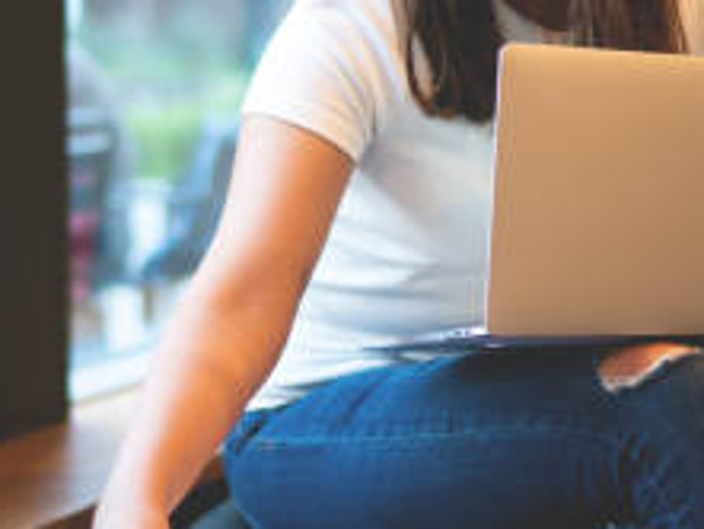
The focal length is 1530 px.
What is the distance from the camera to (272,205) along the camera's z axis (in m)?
1.34

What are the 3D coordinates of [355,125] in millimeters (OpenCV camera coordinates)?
(3, -132, 1445)

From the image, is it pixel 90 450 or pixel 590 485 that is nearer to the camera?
pixel 590 485

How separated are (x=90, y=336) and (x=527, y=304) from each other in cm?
180

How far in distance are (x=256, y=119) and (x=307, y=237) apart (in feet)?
0.45

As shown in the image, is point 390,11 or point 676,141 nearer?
point 676,141

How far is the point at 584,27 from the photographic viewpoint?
1.54 meters

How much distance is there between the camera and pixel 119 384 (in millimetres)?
2755

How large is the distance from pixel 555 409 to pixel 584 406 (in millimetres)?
26

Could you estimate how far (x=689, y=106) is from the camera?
1255 mm

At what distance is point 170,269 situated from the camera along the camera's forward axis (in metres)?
3.24

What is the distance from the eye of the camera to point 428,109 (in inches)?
59.0

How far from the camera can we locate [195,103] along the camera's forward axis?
10.8 ft

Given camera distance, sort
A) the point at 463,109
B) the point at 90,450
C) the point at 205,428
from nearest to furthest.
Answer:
the point at 205,428 → the point at 463,109 → the point at 90,450

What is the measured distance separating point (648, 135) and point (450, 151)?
0.32 m

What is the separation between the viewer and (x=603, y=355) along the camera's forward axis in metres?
1.30

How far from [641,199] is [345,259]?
1.34 ft

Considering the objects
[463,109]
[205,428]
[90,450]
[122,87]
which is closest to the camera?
[205,428]

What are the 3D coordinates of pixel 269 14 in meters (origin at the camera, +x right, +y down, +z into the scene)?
(-0.20, -0.59, 3.58)

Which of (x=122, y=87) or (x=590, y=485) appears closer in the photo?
(x=590, y=485)

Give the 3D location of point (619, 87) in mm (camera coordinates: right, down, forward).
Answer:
(213, -141, 1219)

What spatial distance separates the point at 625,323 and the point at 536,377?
0.09 m

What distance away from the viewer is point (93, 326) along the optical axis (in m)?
2.93
